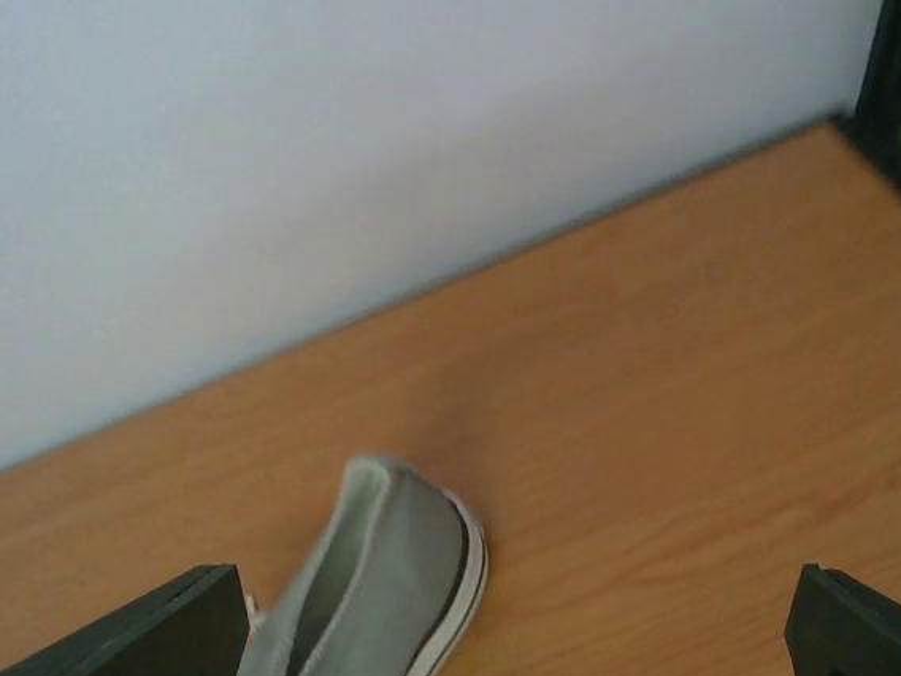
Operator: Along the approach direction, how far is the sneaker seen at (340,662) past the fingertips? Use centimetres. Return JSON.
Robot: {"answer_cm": 7.8}
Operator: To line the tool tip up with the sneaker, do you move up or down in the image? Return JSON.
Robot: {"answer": "down"}
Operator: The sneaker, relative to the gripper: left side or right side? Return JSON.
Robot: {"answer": "left"}
